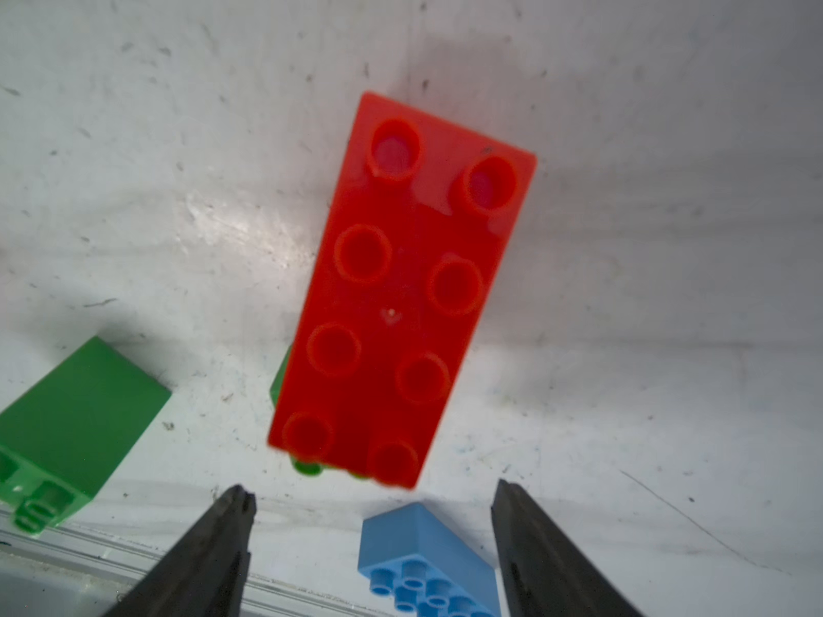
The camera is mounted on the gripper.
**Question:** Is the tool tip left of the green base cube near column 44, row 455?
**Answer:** No

